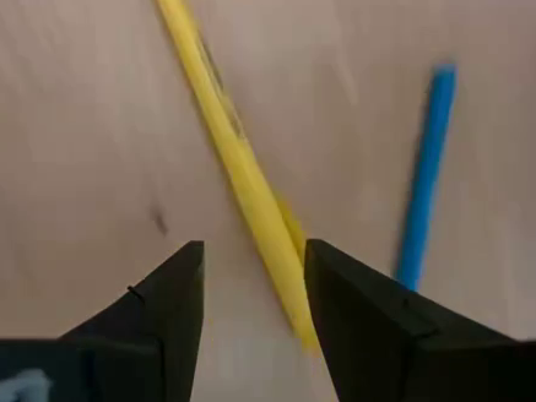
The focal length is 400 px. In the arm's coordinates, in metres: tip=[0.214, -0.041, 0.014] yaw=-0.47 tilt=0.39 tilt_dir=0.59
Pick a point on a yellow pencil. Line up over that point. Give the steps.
Yellow pencil: pixel (232, 150)
Spot straight below the gripper: (231, 239)
Offset right in the image ≈ -0.001 m
Offset up in the image ≈ 0.031 m
Image right, in the arm's axes = (cos(yaw), sin(yaw)) = (cos(-0.47), sin(-0.47)) = (0.892, -0.453)
Image up, in the arm's axes = (-sin(yaw), cos(yaw)) = (0.453, 0.892)
Move = offset right × image right + offset up × image up = -0.001 × (0.892, -0.453) + 0.031 × (0.453, 0.892) = (0.013, 0.028) m
New position = tip + move = (0.214, -0.041) + (0.013, 0.028) = (0.227, -0.013) m
Distance to move = √(0.013² + 0.028²) = 0.031 m
Lined up to begin with (within 0.02 m)? 0.031 ≥ 0.02, so no
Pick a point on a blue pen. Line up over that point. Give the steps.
Blue pen: pixel (424, 174)
Spot straight below the gripper: (231, 239)
Offset right in the image ≈ 0.076 m
Offset up in the image ≈ 0.023 m
Image right, in the arm's axes = (cos(yaw), sin(yaw)) = (cos(-0.47), sin(-0.47)) = (0.892, -0.453)
Image up, in the arm's axes = (-sin(yaw), cos(yaw)) = (0.453, 0.892)
Move = offset right × image right + offset up × image up = 0.076 × (0.892, -0.453) + 0.023 × (0.453, 0.892) = (0.078, -0.014) m
New position = tip + move = (0.214, -0.041) + (0.078, -0.014) = (0.292, -0.055) m
Distance to move = √(0.078² + (-0.014)²) = 0.079 m
Lined up to begin with (within 0.02 m)? 0.079 ≥ 0.02, so no
